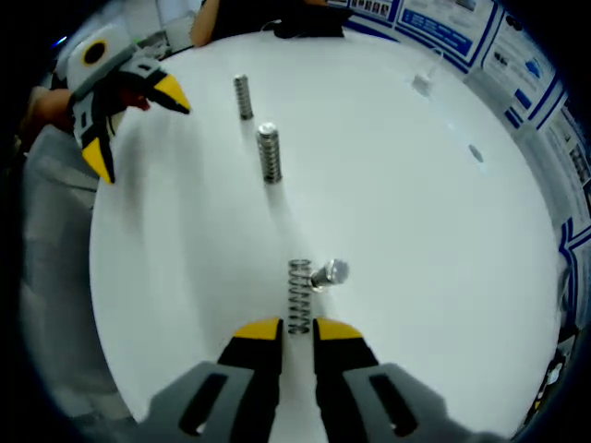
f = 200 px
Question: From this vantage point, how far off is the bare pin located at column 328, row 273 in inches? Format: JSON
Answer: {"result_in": 3.2}

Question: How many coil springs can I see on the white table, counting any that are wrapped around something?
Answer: Three springs

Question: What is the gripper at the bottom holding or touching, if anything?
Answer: A metal spring, between its tips

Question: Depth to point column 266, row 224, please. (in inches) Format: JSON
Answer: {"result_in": 5.8}

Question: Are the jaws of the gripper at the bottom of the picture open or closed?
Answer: They are slightly open, with a narrow gap between the yellow tips.

